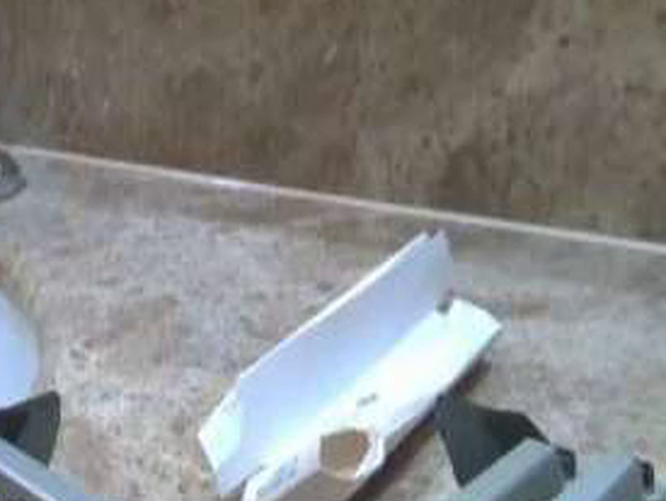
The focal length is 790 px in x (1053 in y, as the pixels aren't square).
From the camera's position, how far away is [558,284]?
0.423 meters

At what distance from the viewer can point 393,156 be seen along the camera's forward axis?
490mm

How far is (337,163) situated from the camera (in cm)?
50.3

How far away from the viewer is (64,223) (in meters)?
0.495

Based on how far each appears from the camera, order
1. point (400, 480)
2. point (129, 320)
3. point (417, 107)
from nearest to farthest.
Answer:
point (400, 480)
point (129, 320)
point (417, 107)

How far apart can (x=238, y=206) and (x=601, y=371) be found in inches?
9.07

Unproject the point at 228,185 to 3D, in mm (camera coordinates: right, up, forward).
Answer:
(-71, 34, 531)

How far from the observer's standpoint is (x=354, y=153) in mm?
498

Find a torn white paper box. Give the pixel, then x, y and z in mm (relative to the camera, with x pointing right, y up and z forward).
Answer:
[352, 371], at (6, -35, 316)

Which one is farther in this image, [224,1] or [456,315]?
[224,1]

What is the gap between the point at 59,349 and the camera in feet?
1.245

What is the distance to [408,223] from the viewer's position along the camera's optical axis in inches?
19.02

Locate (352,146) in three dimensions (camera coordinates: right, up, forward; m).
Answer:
(0.010, 0.049, 0.497)

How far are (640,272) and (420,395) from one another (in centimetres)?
16.9

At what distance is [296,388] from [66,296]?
0.605 feet

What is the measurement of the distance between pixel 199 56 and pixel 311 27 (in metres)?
0.082

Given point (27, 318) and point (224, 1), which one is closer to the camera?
point (27, 318)

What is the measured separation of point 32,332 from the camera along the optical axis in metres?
0.410
